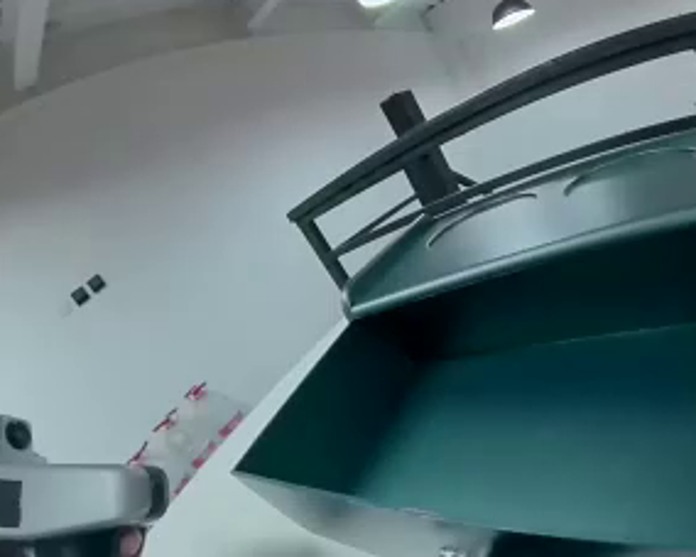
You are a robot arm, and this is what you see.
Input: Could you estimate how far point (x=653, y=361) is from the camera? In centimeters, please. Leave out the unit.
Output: 13.4
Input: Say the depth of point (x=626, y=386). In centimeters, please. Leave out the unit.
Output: 13.4
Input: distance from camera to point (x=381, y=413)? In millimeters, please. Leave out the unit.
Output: 215
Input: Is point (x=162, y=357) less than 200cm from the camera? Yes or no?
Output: yes
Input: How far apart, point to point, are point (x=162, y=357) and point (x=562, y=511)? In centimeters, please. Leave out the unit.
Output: 173.2
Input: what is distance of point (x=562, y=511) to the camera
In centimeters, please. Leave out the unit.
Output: 10.5
